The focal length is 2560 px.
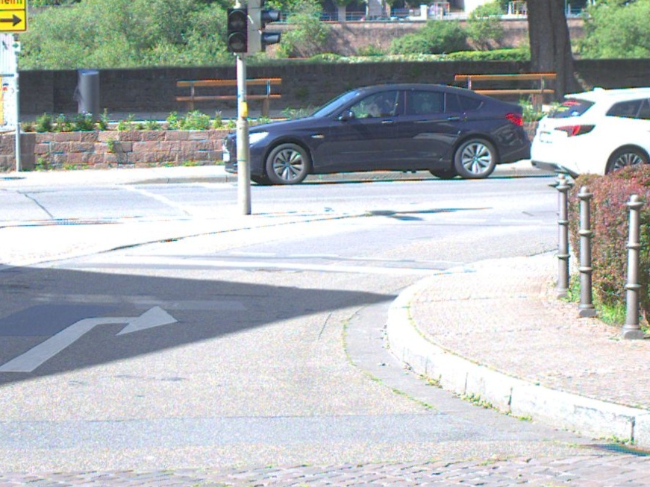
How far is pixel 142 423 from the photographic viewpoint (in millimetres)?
13171

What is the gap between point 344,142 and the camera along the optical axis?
133 feet

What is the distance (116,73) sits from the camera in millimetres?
47494

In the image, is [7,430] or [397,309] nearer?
[7,430]

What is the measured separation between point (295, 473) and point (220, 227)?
18264 millimetres

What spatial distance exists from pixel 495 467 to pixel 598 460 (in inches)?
20.4

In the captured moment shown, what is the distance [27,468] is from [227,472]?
90 cm

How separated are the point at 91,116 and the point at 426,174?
30.1 ft

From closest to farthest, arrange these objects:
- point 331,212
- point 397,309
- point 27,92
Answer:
1. point 397,309
2. point 331,212
3. point 27,92

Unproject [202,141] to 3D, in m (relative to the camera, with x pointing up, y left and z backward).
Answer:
(1.82, 2.20, -45.92)

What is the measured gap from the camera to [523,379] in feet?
46.0

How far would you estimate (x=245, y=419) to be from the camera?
43.6ft

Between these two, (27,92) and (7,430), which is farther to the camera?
(27,92)

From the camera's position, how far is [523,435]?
494 inches

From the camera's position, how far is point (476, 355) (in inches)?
607

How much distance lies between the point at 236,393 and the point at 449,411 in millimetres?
1472

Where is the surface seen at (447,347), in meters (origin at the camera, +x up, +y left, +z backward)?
(-0.64, -0.77, -16.08)

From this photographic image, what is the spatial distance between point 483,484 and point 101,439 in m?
2.54

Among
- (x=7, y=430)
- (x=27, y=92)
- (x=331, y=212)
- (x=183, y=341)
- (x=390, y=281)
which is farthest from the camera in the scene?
(x=27, y=92)

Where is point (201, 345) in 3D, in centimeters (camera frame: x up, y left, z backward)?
(-70, 85, -1761)

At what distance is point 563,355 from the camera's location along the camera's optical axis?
14.9 meters

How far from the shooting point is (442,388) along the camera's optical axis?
14.8 metres
